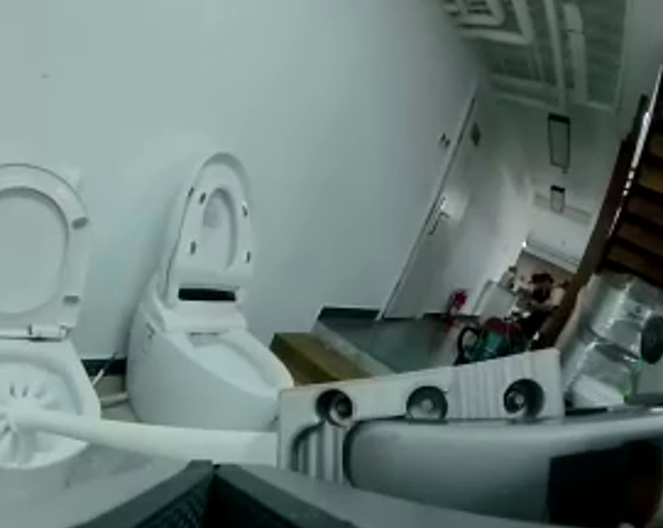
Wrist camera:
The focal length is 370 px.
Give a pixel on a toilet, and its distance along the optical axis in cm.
<11, 331>, 63 cm
